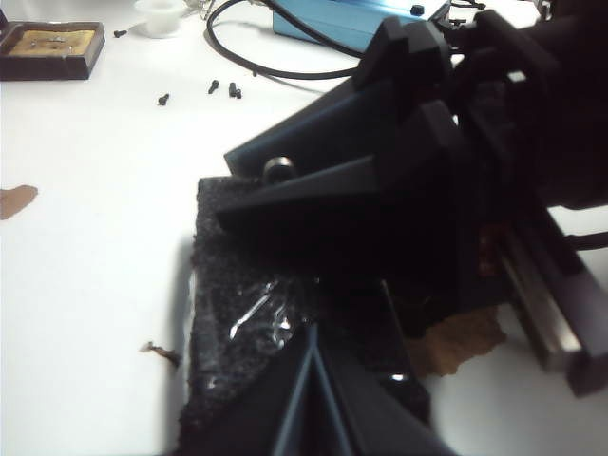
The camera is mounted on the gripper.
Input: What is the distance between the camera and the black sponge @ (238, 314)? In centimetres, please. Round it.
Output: 13
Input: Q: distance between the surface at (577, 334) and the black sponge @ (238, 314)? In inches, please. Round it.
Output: 3
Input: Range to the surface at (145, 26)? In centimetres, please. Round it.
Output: 38
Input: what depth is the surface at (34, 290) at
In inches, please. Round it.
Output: 7
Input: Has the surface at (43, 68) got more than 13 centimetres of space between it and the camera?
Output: Yes
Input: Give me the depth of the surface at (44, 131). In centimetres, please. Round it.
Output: 26
